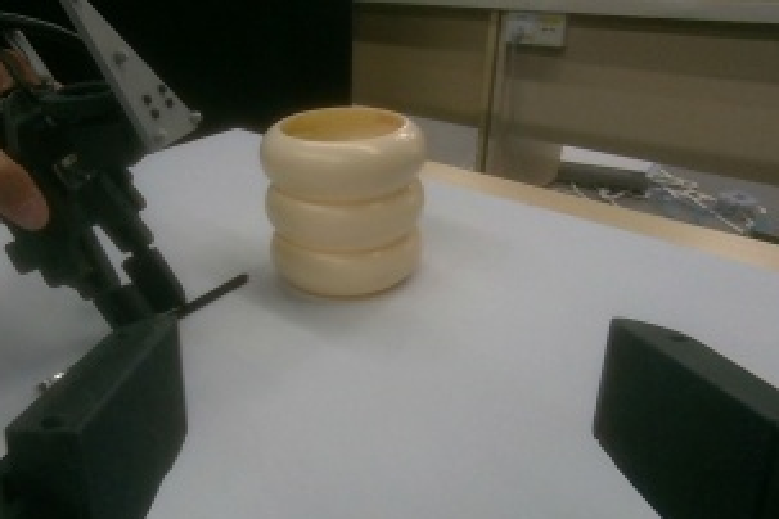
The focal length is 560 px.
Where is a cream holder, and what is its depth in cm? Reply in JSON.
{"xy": [340, 152], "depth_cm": 30.9}
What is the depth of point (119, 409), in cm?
7.4
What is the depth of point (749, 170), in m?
1.383
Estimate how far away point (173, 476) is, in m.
0.245
